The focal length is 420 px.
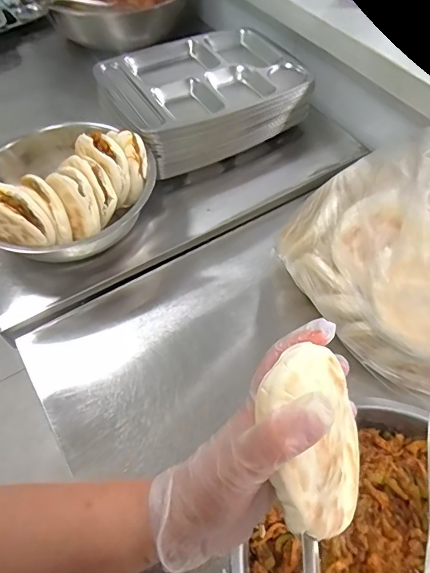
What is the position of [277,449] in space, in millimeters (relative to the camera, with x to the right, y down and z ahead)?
(33, 85, 221)

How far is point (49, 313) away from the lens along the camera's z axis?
1.994 feet

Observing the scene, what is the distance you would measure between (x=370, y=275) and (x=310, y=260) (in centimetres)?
8.9

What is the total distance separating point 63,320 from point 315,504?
1.584 ft

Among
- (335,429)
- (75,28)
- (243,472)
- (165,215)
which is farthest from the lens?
(75,28)

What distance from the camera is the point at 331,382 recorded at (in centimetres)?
28.4

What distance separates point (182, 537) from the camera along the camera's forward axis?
0.252 metres

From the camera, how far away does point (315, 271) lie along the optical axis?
536mm

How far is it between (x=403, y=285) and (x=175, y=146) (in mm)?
430

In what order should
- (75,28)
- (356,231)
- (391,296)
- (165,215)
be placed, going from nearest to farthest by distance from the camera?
(391,296), (356,231), (165,215), (75,28)

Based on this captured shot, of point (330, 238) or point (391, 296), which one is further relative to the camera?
point (330, 238)

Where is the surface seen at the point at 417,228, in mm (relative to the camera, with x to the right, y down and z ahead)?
(204, -58, 426)

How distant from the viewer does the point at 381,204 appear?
499mm

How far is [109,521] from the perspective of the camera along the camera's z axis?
0.827ft

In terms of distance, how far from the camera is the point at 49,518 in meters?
0.251

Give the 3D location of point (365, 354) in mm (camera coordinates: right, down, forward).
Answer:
(188, 85, 528)

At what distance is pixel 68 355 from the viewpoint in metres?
0.982

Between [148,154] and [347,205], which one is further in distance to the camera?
[148,154]

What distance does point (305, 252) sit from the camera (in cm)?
55.8

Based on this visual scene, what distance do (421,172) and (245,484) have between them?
36.2 centimetres

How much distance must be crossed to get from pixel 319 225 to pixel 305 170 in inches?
14.74

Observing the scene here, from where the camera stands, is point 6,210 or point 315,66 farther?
point 315,66

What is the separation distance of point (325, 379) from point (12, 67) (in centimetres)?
114.3
